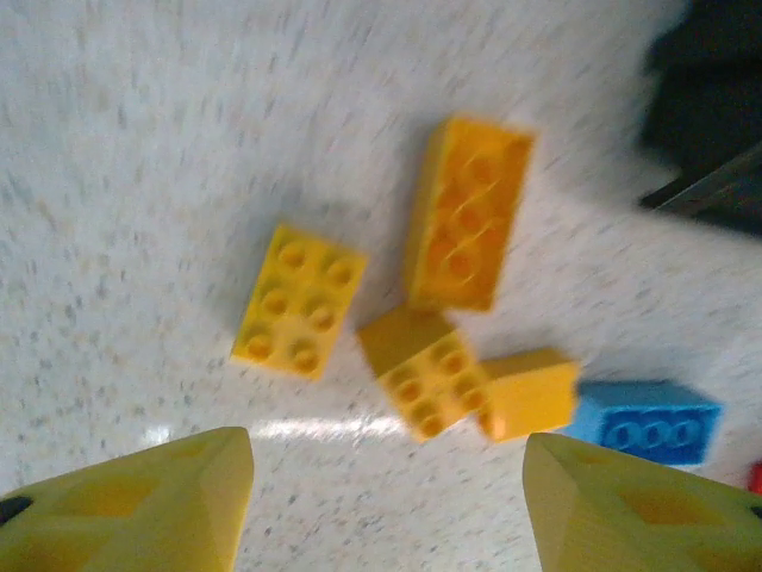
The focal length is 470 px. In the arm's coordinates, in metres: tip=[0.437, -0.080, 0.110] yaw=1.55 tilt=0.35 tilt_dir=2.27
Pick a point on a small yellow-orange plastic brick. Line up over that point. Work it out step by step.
Small yellow-orange plastic brick: pixel (307, 283)
Where the gripper would land: (334, 338)
Offset right in the picture ≈ -0.008 m
Offset up in the picture ≈ 0.020 m
Picture right, in the arm's axes = (cos(yaw), sin(yaw)) = (cos(1.55), sin(1.55)) = (0.021, 1.000)
Picture up, in the arm's axes = (-sin(yaw), cos(yaw)) = (-1.000, 0.021)
Move = offset right × picture right + offset up × picture up = -0.008 × (0.021, 1.000) + 0.020 × (-1.000, 0.021) = (-0.020, -0.008) m
Goal = tip + move = (0.437, -0.080) + (-0.020, -0.008) = (0.417, -0.088) m
Length of the move = √((-0.020)² + (-0.008)²) = 0.022 m
Already lined up (within 0.02 m)? 0.022 ≥ 0.02, so no
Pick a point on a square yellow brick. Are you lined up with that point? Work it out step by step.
Square yellow brick: pixel (424, 366)
Where the gripper would land: (334, 338)
Offset right in the picture ≈ 0.026 m
Offset up in the picture ≈ -0.005 m
Picture right, in the arm's axes = (cos(yaw), sin(yaw)) = (cos(1.55), sin(1.55)) = (0.021, 1.000)
Picture up, in the arm's axes = (-sin(yaw), cos(yaw)) = (-1.000, 0.021)
Move = offset right × picture right + offset up × picture up = 0.026 × (0.021, 1.000) + (-0.005) × (-1.000, 0.021) = (0.006, 0.026) m
Goal = tip + move = (0.437, -0.080) + (0.006, 0.026) = (0.443, -0.054) m
Length of the move = √(0.006² + 0.026²) = 0.027 m
Lined up (within 0.02 m)? 0.027 ≥ 0.02, so no
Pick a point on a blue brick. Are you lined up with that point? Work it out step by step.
Blue brick: pixel (660, 422)
Where the gripper would land: (334, 338)
Offset right in the picture ≈ 0.142 m
Offset up in the picture ≈ -0.052 m
Picture right, in the arm's axes = (cos(yaw), sin(yaw)) = (cos(1.55), sin(1.55)) = (0.021, 1.000)
Picture up, in the arm's axes = (-sin(yaw), cos(yaw)) = (-1.000, 0.021)
Move = offset right × picture right + offset up × picture up = 0.142 × (0.021, 1.000) + (-0.052) × (-1.000, 0.021) = (0.055, 0.141) m
Goal = tip + move = (0.437, -0.080) + (0.055, 0.141) = (0.492, 0.061) m
Length of the move = √(0.055² + 0.141²) = 0.151 m
Lined up (within 0.02 m)? 0.151 ≥ 0.02, so no
